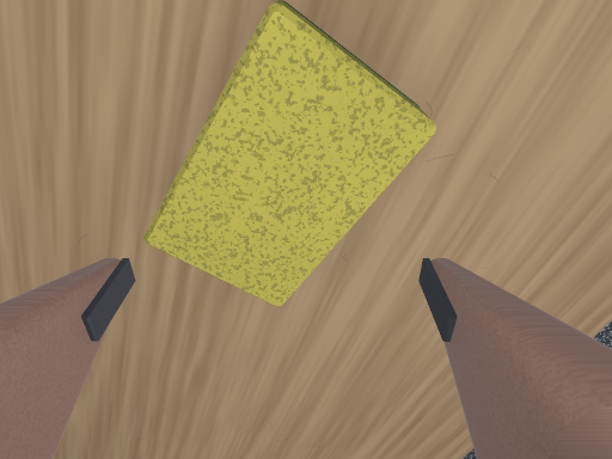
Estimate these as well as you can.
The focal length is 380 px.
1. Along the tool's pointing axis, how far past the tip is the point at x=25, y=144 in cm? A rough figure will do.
7 cm or so.
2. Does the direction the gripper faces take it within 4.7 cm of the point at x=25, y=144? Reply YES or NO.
NO
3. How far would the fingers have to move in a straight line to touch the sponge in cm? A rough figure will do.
My estimate: 5 cm.
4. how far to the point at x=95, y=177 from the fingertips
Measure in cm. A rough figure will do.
11 cm from the fingertips.
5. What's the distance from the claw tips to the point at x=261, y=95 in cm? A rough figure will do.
Something like 6 cm.
